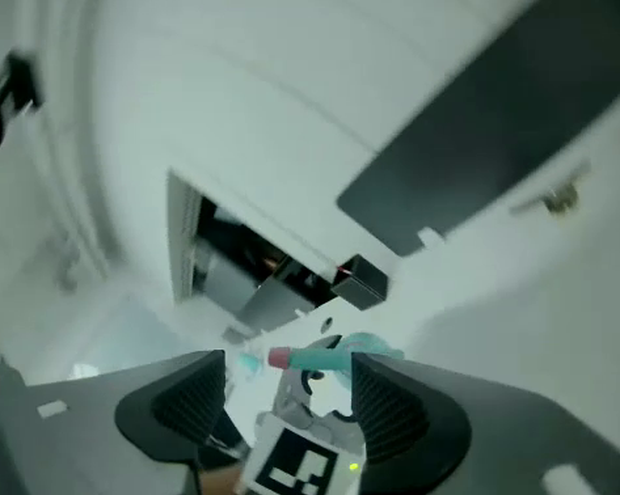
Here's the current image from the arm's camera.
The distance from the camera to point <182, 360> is 3.0 inches.
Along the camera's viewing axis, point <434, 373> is 2.7 inches out.
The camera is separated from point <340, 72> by 17.0 inches.
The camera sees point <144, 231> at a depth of 49.7 inches.
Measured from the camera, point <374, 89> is 17.3 inches away.
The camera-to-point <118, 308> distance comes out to 65.5 inches.
